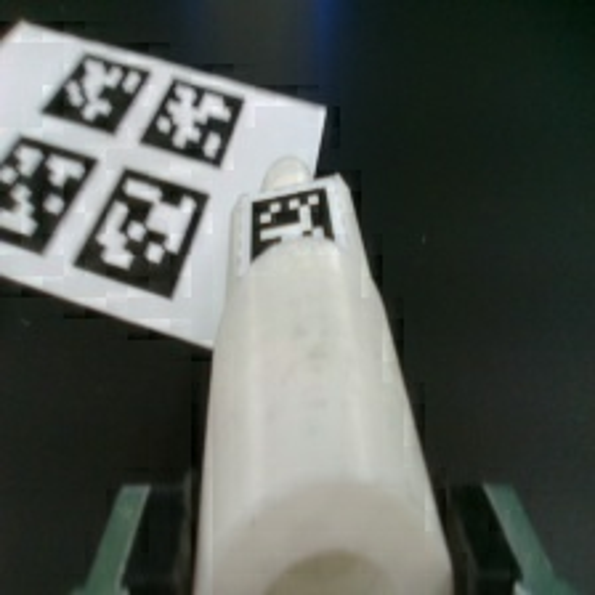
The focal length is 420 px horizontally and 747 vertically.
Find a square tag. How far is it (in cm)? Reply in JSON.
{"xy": [144, 237], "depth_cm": 17.5}
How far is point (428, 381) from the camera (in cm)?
14.9
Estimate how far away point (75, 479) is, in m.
0.126
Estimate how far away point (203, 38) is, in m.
0.258
